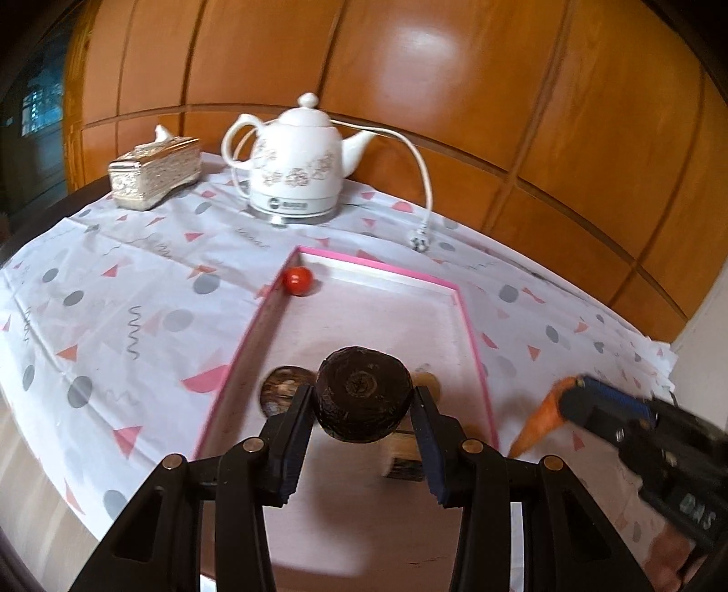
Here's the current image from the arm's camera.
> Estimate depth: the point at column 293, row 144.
0.318 meters
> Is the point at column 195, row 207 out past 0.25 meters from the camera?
Yes
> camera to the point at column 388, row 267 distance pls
0.307 meters
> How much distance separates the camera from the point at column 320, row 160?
0.339 meters
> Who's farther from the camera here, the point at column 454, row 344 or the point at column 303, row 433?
The point at column 454, row 344
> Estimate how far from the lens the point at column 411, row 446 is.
0.154 meters
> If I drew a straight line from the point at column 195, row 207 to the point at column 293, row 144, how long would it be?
0.196 meters
